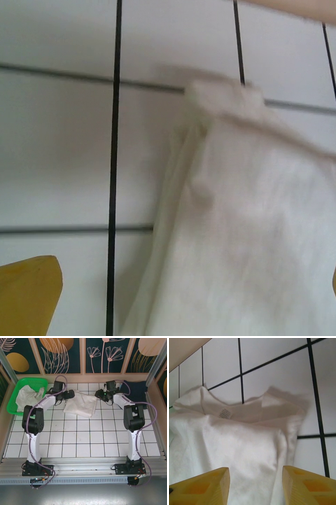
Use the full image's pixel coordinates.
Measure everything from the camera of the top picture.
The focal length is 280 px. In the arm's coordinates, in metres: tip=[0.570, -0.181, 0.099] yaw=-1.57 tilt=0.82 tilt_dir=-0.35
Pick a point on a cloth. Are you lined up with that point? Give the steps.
Cloth: at (271, 231)
Where the gripper would land if lowered vertically: (152, 263)
Offset right in the picture ≈ 0.067 m
Offset up in the picture ≈ 0.019 m
Picture right, in the arm's axes = (cos(yaw), sin(yaw)) = (cos(-1.57), sin(-1.57)) = (0.001, -1.000)
Picture up, in the arm's axes = (-sin(yaw), cos(yaw)) = (1.000, 0.001)
Move = offset right * picture right + offset up * picture up = 0.067 * (0.001, -1.000) + 0.019 * (1.000, 0.001) = (0.019, -0.067) m
New position = tip + move = (0.570, -0.181) + (0.019, -0.067) = (0.589, -0.248) m
Length of the move = sqrt(0.019^2 + (-0.067)^2) = 0.070 m
Lined up (within 0.02 m)? 0.070 >= 0.02, so no
